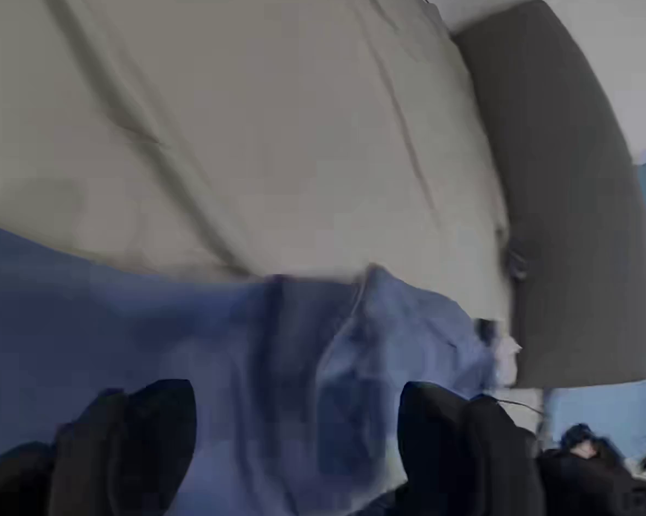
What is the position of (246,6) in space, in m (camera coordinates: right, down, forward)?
(-0.063, -0.222, 0.209)

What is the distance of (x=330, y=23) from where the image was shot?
321 mm

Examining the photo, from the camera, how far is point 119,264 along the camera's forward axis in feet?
0.398

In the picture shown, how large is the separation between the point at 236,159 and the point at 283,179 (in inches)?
1.69

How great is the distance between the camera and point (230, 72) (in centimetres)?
19.0

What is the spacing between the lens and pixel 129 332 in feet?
0.415

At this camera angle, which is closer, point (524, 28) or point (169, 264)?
point (169, 264)

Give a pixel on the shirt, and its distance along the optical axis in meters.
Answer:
(116, 328), 0.122 meters

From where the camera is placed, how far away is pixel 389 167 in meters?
0.372

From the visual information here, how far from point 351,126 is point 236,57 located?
0.152 m

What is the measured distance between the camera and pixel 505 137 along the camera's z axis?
2.875 feet

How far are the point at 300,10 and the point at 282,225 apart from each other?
0.850ft

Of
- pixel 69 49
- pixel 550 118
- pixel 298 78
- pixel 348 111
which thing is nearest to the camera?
pixel 69 49

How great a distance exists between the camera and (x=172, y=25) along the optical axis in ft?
0.500

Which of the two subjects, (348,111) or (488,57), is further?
(488,57)

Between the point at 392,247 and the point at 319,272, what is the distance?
0.433 ft

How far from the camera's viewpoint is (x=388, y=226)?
341 millimetres

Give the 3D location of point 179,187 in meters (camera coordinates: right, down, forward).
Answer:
(-0.077, -0.038, 0.154)
